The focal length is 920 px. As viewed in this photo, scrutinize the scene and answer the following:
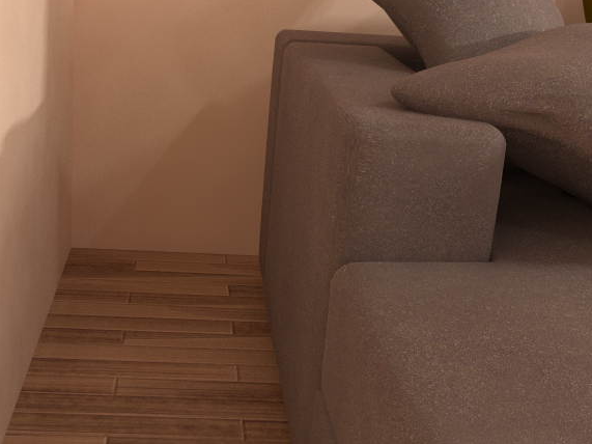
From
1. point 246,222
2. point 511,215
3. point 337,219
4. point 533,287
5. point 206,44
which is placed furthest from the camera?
point 246,222

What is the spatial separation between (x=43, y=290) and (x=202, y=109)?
81cm

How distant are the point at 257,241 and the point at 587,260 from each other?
1.62 metres

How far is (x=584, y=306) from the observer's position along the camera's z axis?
1.27 m

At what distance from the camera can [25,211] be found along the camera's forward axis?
6.51ft

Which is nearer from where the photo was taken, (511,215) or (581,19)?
(511,215)

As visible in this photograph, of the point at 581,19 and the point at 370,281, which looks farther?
the point at 581,19

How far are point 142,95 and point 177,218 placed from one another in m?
0.41

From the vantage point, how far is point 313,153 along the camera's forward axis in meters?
1.70

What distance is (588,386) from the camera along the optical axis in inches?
42.0

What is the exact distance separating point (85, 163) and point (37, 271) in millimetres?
698

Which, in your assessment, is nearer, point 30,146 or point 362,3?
point 30,146

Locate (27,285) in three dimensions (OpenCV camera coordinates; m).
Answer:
(-0.61, 0.15, 2.06)

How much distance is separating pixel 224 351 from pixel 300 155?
67cm

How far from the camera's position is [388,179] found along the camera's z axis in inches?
56.5

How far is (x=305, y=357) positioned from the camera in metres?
1.68

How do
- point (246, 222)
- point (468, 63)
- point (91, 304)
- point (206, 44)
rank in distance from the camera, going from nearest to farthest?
point (468, 63)
point (91, 304)
point (206, 44)
point (246, 222)

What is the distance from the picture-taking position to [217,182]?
2.90 meters

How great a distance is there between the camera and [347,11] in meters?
2.78

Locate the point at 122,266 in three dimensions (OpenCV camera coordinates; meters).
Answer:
(-0.53, 0.14, 2.81)

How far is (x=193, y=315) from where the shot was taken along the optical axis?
2.50 m

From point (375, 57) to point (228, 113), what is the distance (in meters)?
0.82

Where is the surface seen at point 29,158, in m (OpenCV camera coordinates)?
(-0.59, -0.14, 2.01)
